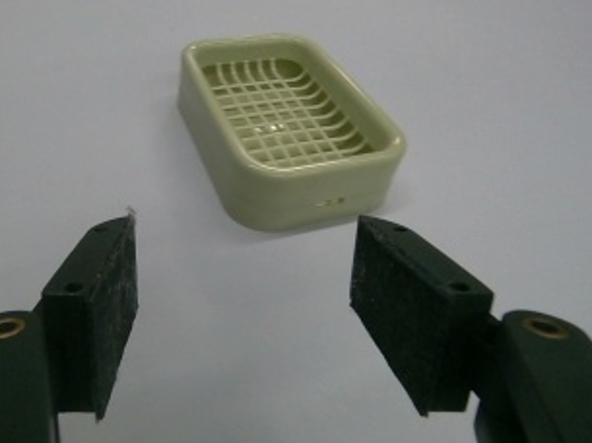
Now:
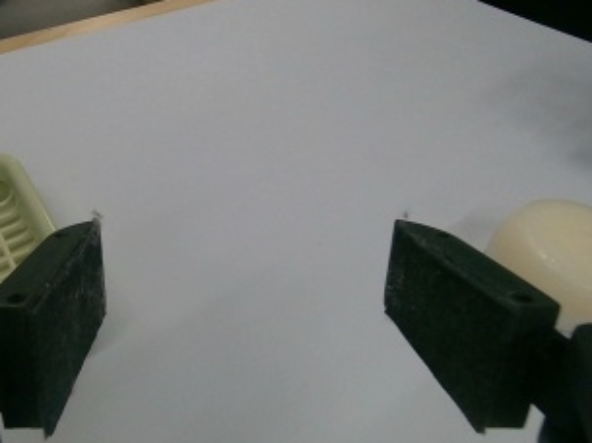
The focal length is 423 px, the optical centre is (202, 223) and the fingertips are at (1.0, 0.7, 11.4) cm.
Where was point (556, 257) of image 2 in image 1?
out of view
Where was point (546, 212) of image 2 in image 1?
out of view
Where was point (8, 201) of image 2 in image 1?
[300, 79]
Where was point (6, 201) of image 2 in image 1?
[297, 78]
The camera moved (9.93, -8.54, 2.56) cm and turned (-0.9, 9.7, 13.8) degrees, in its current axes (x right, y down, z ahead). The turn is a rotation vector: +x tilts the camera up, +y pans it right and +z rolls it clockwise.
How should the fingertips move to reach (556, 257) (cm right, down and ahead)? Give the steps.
Match in image 1: out of view, so can't triangulate
Depth by eye ≈ 19.4 cm
Right of the camera ≈ 16.4 cm
Down from the camera ≈ 1.6 cm
Offset = (right, down, depth) − fingertips = (16.4, 1.6, 19.4) − (1.0, 0.7, 11.4) = (15.4, 0.9, 8.0) cm
Between the fingers? no
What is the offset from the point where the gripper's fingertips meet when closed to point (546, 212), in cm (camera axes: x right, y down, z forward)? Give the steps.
Match in image 1: out of view, so can't triangulate
Depth by eye ≈ 21.0 cm
Right of the camera ≈ 17.3 cm
Down from the camera ≈ -0.6 cm
Offset = (right, down, depth) − fingertips = (17.3, -0.6, 21.0) − (1.0, 0.7, 11.4) = (16.3, -1.3, 9.6) cm
Between the fingers? no
